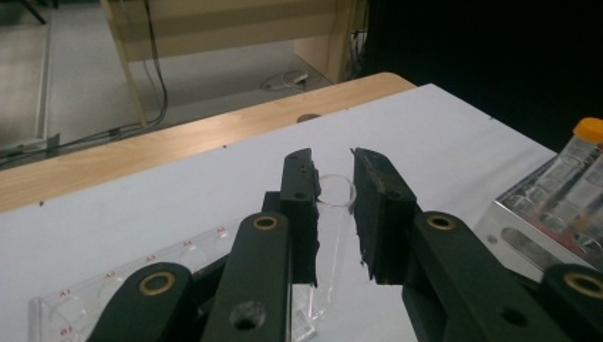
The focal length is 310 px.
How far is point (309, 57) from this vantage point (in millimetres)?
2152

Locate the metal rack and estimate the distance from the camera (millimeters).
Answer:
(541, 207), 250 millimeters

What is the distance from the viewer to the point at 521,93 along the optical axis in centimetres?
88.4

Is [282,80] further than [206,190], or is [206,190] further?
[282,80]

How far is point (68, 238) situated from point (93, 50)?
2.475 m

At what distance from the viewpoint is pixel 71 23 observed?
256.2 cm

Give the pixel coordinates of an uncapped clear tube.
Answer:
(334, 214)

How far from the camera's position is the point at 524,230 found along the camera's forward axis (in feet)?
0.791

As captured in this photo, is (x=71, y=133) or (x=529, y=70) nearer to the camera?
(x=529, y=70)

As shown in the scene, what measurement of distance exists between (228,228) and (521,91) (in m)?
0.956

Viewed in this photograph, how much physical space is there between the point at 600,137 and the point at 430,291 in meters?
0.270

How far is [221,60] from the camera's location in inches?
85.08

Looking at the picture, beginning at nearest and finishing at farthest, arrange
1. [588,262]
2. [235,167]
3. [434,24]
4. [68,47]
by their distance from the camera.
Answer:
[588,262]
[235,167]
[434,24]
[68,47]

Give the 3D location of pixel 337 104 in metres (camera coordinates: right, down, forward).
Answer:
(0.062, -0.113, 0.529)

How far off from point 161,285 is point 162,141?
1.344 ft

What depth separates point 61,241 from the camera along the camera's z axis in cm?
28.4

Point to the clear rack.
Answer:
(107, 299)

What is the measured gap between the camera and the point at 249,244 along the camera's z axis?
2.60 inches

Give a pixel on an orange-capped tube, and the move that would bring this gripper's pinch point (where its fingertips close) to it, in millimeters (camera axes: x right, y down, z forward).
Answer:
(590, 130), offset (220, -34, 132)

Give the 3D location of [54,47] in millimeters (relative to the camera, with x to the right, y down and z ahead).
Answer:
(-1762, -881, 2189)

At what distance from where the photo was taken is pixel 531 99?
2.826 feet
